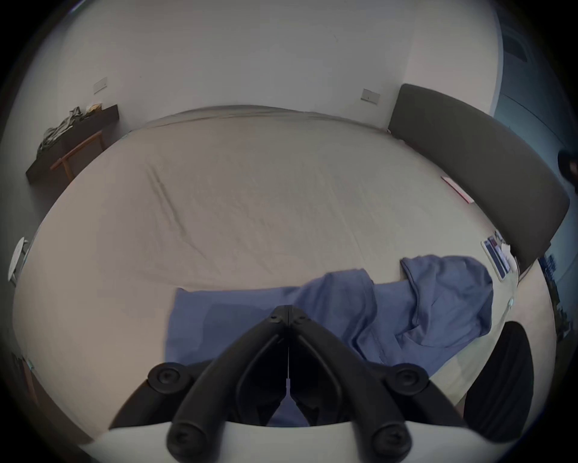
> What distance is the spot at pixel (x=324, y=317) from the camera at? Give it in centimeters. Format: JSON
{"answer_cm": 15.4}
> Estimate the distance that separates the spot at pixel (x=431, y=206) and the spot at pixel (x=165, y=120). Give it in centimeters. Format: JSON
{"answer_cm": 142.0}
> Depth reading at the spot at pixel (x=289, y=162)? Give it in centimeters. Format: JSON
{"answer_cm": 40.3}
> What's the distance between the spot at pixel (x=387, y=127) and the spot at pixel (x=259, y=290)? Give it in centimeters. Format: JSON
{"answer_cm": 170.3}
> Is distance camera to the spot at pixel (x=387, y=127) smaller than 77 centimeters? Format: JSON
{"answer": false}
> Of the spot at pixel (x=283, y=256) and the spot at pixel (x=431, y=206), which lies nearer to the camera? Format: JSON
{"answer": "spot at pixel (x=283, y=256)"}
